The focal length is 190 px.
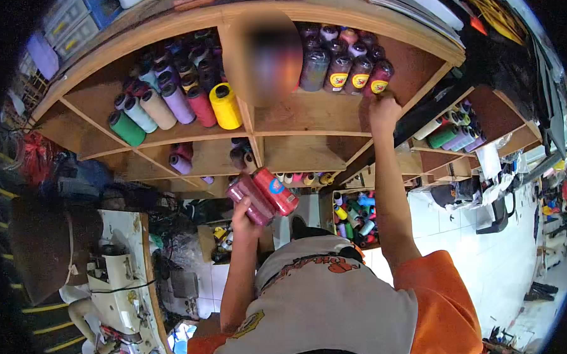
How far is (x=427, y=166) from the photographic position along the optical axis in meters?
0.971

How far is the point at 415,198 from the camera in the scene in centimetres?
136.9

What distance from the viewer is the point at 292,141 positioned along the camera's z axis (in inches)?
29.17

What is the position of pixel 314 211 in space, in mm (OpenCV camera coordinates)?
(223, 250, 1358)

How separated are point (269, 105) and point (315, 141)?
1.173 feet

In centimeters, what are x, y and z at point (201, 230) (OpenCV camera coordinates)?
(-47.1, 30.2, 100.3)

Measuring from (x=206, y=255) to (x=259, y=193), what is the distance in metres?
0.834

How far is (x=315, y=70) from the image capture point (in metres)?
0.374

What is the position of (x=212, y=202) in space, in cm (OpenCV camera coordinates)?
(-56.5, 20.1, 146.5)

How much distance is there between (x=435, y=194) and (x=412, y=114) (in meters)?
1.555

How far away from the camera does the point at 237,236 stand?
0.366 metres

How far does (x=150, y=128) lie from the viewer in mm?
375

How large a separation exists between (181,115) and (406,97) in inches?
19.41

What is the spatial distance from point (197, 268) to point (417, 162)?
56.39 inches

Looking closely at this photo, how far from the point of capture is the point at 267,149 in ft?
2.544

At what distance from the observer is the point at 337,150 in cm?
74.6

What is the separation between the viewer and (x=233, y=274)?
355 mm

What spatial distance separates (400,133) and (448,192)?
5.557ft
